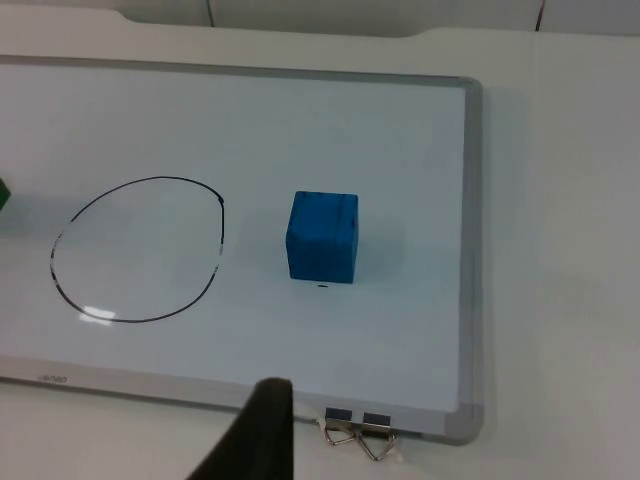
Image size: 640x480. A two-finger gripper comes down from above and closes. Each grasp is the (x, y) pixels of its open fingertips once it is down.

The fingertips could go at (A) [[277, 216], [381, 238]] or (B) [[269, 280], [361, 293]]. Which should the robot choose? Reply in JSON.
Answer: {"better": "A", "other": "misses"}

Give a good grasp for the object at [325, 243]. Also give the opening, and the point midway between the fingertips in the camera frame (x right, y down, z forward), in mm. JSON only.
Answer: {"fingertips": [[279, 239], [370, 244]], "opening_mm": 71, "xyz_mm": [4, -12, 467]}

